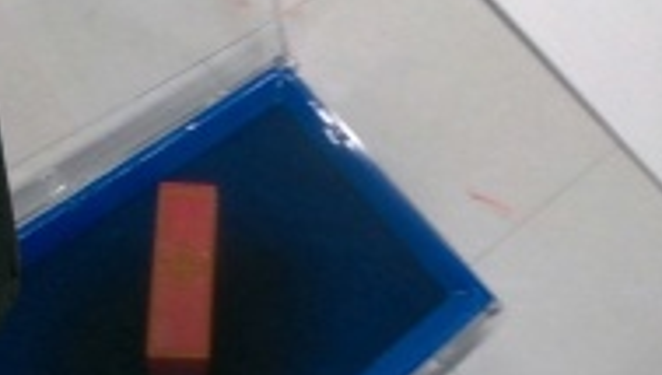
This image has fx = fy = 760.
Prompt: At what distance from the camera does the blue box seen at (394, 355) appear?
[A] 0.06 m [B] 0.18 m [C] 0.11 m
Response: B

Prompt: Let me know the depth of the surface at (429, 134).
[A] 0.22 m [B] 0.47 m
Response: A

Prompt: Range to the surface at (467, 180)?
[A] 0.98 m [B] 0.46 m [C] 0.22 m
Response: C

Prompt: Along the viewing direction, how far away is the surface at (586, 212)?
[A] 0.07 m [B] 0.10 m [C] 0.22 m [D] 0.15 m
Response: C

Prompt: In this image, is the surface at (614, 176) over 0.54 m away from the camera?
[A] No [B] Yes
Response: A

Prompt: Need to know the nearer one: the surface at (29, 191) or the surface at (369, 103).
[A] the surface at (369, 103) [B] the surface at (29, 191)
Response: B

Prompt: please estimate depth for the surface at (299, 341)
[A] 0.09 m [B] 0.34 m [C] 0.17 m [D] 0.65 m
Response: C

